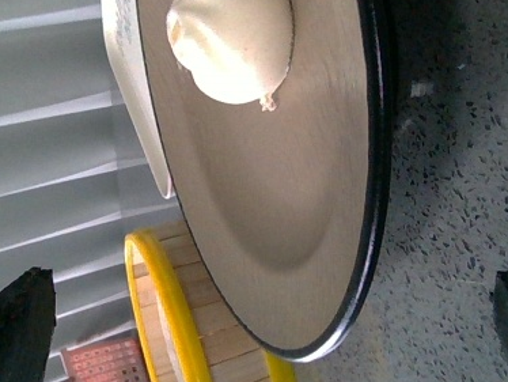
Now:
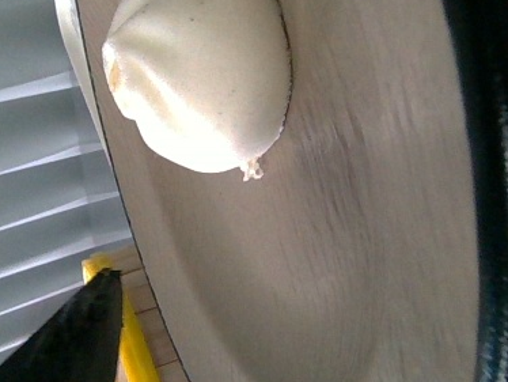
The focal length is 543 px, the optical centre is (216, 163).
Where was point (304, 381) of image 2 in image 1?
[304, 249]
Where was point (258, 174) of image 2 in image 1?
[272, 107]
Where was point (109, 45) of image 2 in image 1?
[172, 12]
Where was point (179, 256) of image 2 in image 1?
[214, 196]
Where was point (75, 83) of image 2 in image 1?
[117, 101]
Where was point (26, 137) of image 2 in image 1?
[69, 152]
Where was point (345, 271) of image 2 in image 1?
[330, 160]
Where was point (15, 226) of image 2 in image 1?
[55, 237]
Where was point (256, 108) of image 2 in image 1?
[269, 49]
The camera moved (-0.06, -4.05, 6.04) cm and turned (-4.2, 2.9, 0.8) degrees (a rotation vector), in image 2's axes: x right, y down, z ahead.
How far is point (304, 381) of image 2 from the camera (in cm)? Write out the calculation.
Match in image 1: (304, 249)
Lens distortion: small
With the camera's turn undone = (304, 249) rotated by (4.2, -2.9, -0.8) degrees = (276, 207)
Disparity in y = 207 - 381 = -174 px
Pixels from centre = 207 - 163 = 44 px
Depth = (focal length * move down - pixels from centre * move ahead) / disparity = (543 * (-4.05) - 44 * 6.04) / (-174) = (-2199.15 - 265.76) / (-174) = -2464.91 / (-174) = 14.2 cm
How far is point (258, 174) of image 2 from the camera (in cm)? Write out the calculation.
Match in image 1: (272, 107)
Lens distortion: small
With the camera's turn undone = (272, 107) rotated by (4.2, -2.9, -0.8) degrees = (244, 66)
Disparity in y = 66 - 174 = -108 px
Pixels from centre = 66 - 163 = -97 px
Depth = (focal length * move down - pixels from centre * move ahead) / disparity = (543 * (-4.05) - (-97) * 6.04) / (-108) = (-2199.15 - (-585.88)) / (-108) = -1613.27 / (-108) = 14.9 cm
